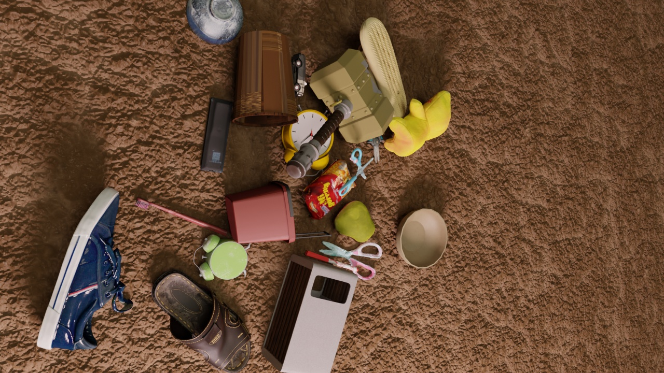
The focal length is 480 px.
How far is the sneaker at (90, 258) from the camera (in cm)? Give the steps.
Edge pixels: (115, 189), (61, 348)
Real size parallel to the image plane ~ 29.8 cm
Size in the image = sqrt((115 - 61)**2 + (348 - 189)**2) = 168 px
Depth = focal length * real size / size in the image = 480 * 29.8 / 168 = 85.1 cm
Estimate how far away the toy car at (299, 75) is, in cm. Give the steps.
Edge pixels: (298, 53), (301, 96)
Real size parallel to the image plane ~ 9.5 cm
Size in the image = sqrt((301 - 298)**2 + (96 - 53)**2) = 43 px
Depth = focal length * real size / size in the image = 480 * 9.5 / 43 = 106.0 cm
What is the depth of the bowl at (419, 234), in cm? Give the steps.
Edge pixels: (422, 208), (422, 268)
Real size parallel to the image plane ~ 15.3 cm
Size in the image = 268 - 208 = 60 px
Depth = focal length * real size / size in the image = 480 * 15.3 / 60 = 122.4 cm
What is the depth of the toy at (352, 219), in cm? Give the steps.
Edge pixels: (342, 209), (370, 237)
Real size parallel to the image plane ~ 9.5 cm
Size in the image = sqrt((370 - 342)**2 + (237 - 209)**2) = 40 px
Depth = focal length * real size / size in the image = 480 * 9.5 / 40 = 114.0 cm
